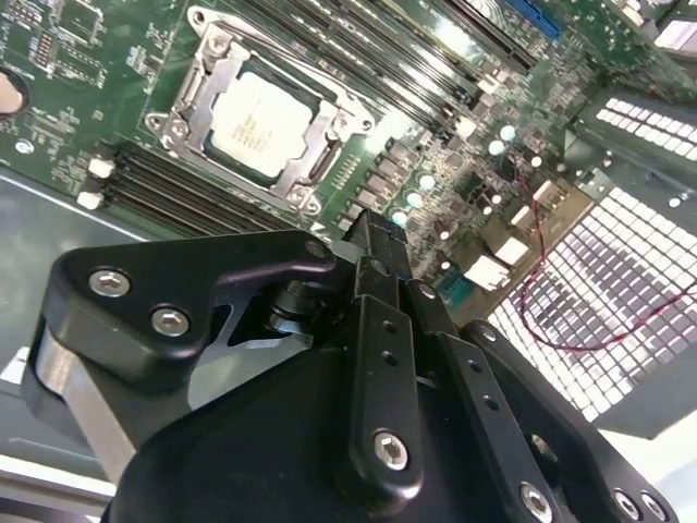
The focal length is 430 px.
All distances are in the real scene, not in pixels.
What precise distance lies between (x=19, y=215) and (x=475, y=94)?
9.33 inches

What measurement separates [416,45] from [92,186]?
0.179 m

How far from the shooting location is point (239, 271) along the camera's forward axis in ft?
0.304

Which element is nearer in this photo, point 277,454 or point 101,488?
point 277,454

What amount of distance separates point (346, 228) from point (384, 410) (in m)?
0.190

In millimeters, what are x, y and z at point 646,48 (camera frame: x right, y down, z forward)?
(109, -76, 154)

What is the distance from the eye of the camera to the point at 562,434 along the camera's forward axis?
0.309 feet

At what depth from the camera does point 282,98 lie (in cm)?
21.4

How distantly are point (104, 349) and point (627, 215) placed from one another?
22.4 centimetres

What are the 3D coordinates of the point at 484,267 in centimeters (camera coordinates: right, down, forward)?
(8.0, 0.5, 25.1)

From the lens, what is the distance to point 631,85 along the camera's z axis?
0.674 feet

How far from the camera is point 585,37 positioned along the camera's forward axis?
0.186 meters

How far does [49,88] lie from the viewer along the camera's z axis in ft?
0.692

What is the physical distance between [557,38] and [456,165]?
7.8 centimetres

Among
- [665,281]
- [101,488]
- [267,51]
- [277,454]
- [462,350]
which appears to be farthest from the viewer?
[267,51]

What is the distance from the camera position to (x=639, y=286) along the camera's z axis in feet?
0.602

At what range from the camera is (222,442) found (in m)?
0.061

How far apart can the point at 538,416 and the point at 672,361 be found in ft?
0.321

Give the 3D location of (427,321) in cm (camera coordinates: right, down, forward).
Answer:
(2.1, 1.7, 11.3)

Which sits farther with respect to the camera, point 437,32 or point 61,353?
point 437,32

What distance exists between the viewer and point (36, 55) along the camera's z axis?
0.203 metres

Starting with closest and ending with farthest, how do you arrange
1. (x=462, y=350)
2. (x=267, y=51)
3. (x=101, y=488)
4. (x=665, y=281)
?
1. (x=462, y=350)
2. (x=101, y=488)
3. (x=665, y=281)
4. (x=267, y=51)

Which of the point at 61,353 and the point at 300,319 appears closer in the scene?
the point at 61,353
